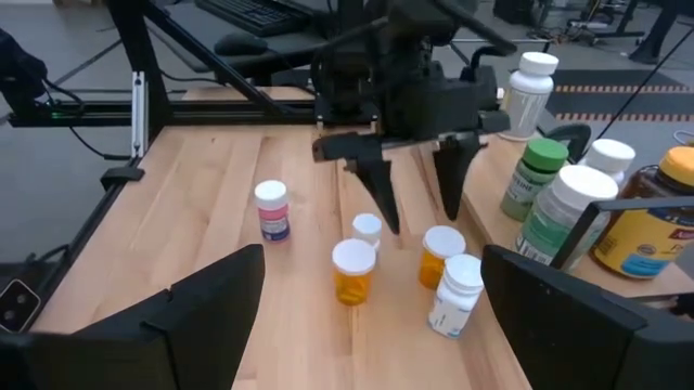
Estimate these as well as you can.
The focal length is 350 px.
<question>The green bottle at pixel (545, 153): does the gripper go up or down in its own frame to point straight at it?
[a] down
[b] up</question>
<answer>a</answer>
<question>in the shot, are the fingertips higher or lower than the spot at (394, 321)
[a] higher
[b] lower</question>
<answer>a</answer>
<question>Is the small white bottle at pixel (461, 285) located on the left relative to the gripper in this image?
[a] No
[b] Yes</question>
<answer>a</answer>
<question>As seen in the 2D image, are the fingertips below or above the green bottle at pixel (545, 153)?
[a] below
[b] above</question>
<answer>a</answer>
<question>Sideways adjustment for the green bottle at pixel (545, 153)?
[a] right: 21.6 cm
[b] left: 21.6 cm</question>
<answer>a</answer>
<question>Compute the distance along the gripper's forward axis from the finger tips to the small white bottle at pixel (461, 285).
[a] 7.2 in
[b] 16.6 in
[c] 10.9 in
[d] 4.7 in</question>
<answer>a</answer>
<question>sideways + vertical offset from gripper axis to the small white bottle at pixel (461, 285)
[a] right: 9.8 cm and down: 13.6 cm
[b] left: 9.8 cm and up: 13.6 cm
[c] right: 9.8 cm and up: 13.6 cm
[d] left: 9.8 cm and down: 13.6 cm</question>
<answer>a</answer>
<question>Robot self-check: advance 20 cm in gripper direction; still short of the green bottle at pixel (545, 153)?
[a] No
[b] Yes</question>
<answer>b</answer>
